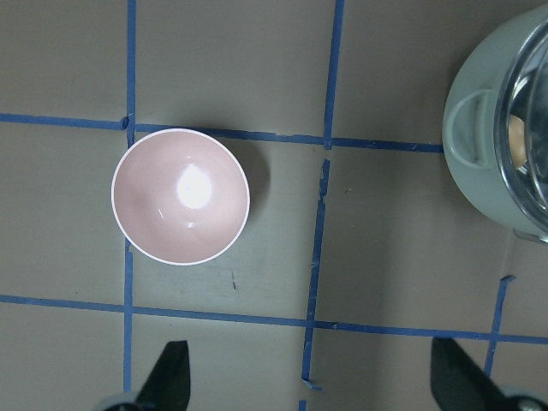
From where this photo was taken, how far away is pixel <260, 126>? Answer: ~47.8 cm.
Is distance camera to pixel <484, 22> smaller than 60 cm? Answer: Yes.
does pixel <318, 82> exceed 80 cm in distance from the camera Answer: No.
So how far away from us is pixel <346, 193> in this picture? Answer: ~48.9 cm.
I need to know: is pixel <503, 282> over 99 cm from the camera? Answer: No.
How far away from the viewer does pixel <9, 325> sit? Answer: ~53.4 cm.
